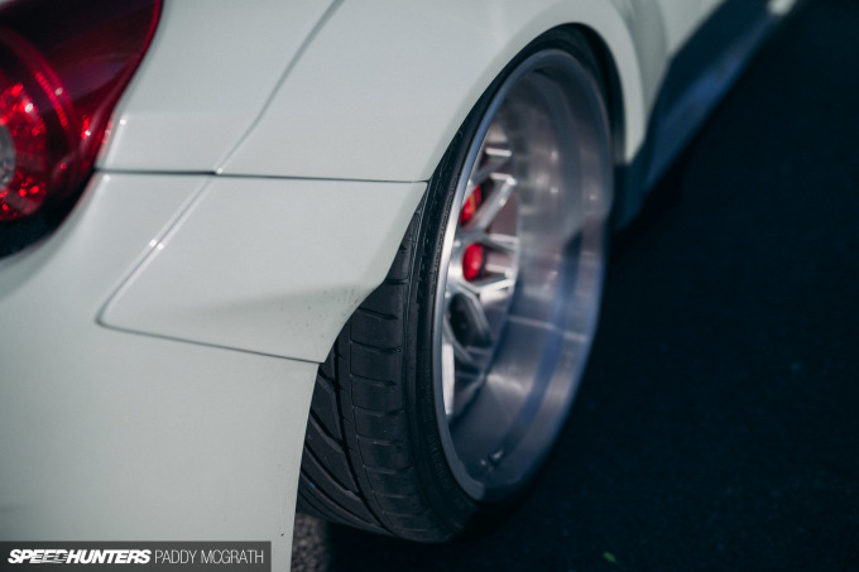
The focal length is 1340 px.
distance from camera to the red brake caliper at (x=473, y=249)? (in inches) About 67.1 in from the camera.
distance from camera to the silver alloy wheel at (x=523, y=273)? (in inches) About 68.8 in from the camera.
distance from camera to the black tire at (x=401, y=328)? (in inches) About 50.6 in from the camera.
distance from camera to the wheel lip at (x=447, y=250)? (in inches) About 51.6 in from the camera.
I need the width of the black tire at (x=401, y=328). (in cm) I'd put it at 22.1 cm.
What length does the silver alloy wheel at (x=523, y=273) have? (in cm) 56.1 cm end to end.
